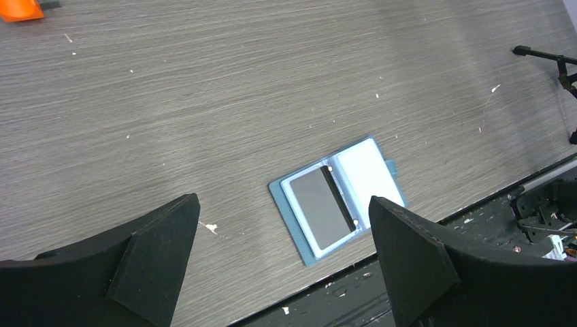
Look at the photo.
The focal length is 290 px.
camera-to-spot at (x=130, y=140) minus camera-to-spot at (x=495, y=260)? 9.3 inches
camera-to-spot at (x=394, y=199) minus camera-to-spot at (x=94, y=63)? 2.3 inches
camera-to-spot at (x=292, y=208) minus camera-to-spot at (x=109, y=260)? 10.1 inches
How far does the table @ (x=231, y=177) sit from the spot at (x=130, y=140)? 4.3 inches
Give an estimate of the distance between the spot at (x=495, y=260) and the spot at (x=109, y=260). 3.6 inches
From where this photo was taken, how far away is the table @ (x=231, y=177)? 12.8 inches
How far away from the viewer does the spot at (x=292, y=152) sit? 13.9 inches
What distance is there between the spot at (x=94, y=63) and the spot at (x=394, y=199)? 14.6 inches
